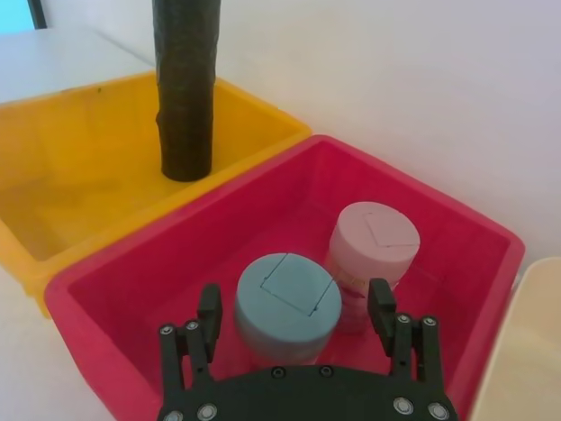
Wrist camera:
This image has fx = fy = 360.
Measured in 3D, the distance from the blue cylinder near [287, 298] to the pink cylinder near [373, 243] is 0.07 meters.
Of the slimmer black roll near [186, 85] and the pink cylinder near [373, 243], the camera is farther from the slimmer black roll.
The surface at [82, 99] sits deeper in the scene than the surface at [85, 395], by 0.11 meters.
